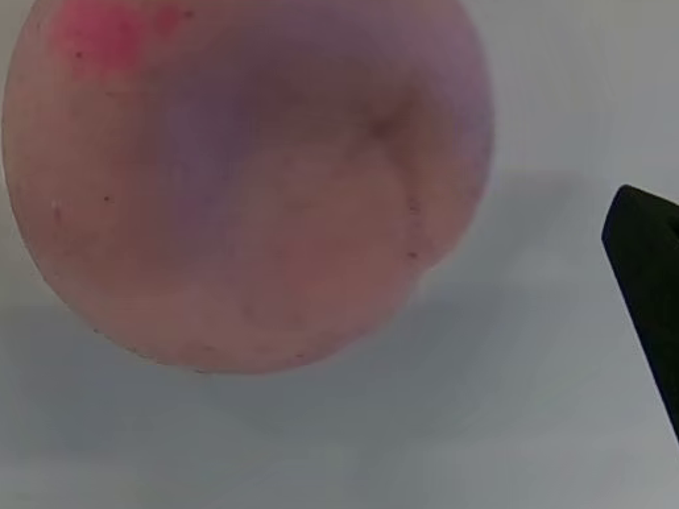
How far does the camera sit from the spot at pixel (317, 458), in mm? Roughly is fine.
Around 187 millimeters.
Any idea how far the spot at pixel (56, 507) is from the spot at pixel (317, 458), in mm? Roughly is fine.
Around 57 millimeters.
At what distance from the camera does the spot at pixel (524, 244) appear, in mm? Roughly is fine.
Around 183 millimeters.
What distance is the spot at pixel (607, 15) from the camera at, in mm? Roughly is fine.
Around 174 millimeters.
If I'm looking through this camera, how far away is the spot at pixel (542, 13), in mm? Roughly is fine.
Around 171 millimeters.
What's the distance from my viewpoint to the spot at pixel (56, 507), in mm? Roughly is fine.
Around 174 millimeters.
